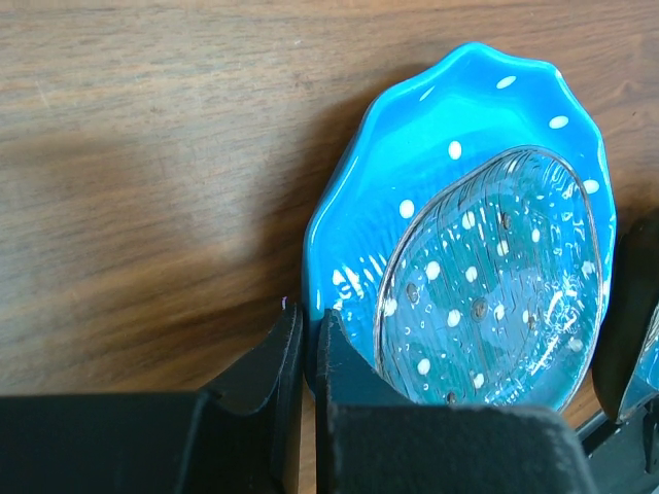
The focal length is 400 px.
which nearer the point at (595, 154) vs the point at (227, 245) ... the point at (227, 245)
depth to the point at (119, 209) ... 4.9 inches
range to the point at (77, 118) ... 4.5 inches
the point at (91, 171) distance from lens ... 4.7 inches
distance from camera to the point at (249, 18) ... 5.2 inches
true distance the point at (595, 154) to the point at (249, 18) ... 7.1 inches
